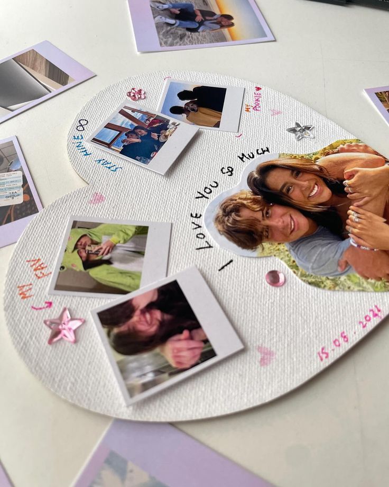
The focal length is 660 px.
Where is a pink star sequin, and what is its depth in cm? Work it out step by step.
Pixel: (63, 327)
Edge pixels: (47, 340), (83, 318)
Size in pixels = sqrt((83 - 47)^2 + (340 - 318)^2) = 42 px
Actual size: about 1.9 cm
Distance from the camera = focal length * actual size / size in pixels = 660 * 1.9 / 42 = 29.9 cm
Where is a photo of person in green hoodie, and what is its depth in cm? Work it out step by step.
Pixel: (103, 258)
Edge pixels: (58, 272), (145, 244)
Size in pixels = sqrt((145 - 58)^2 + (272 - 244)^2) = 91 px
Actual size: about 4.5 cm
Distance from the camera = focal length * actual size / size in pixels = 660 * 4.5 / 91 = 32.6 cm
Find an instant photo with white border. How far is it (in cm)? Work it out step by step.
Pixel: (203, 315)
Edge pixels: (112, 366), (221, 308)
Size in pixels = sqrt((221 - 112)^2 + (366 - 308)^2) = 123 px
Actual size: about 5.7 cm
Distance from the camera = focal length * actual size / size in pixels = 660 * 5.7 / 123 = 30.6 cm
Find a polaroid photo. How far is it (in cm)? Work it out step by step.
Pixel: (164, 334)
Edge pixels: (109, 358), (221, 308)
Size in pixels = sqrt((221 - 109)^2 + (358 - 308)^2) = 123 px
Actual size: about 5.6 cm
Distance from the camera = focal length * actual size / size in pixels = 660 * 5.6 / 123 = 30.0 cm
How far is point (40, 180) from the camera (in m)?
0.367
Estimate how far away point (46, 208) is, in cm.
34.2
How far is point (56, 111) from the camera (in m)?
0.405
